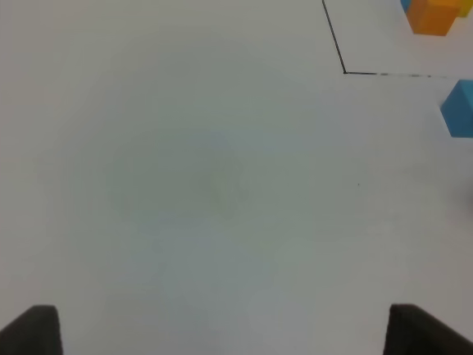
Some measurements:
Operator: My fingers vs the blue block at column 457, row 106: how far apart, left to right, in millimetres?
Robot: Right 228 mm
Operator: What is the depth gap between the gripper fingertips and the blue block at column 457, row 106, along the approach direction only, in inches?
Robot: 14 in
